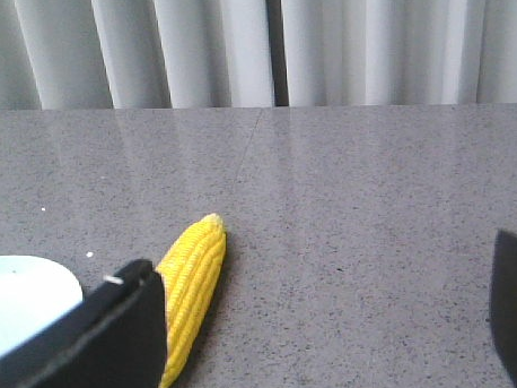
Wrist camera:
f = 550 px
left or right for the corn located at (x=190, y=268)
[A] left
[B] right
A
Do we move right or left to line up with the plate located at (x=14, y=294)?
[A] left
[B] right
A
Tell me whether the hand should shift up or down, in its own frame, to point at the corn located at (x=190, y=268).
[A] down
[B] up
A
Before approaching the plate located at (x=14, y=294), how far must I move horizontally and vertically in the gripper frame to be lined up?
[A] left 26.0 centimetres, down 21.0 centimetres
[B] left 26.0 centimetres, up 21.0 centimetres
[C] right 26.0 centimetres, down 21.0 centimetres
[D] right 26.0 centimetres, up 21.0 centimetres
A
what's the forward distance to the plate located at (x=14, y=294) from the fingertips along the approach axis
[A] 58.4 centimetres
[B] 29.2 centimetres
B
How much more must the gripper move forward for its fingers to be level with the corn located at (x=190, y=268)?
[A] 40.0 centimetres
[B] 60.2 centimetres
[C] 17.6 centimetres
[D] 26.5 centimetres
D
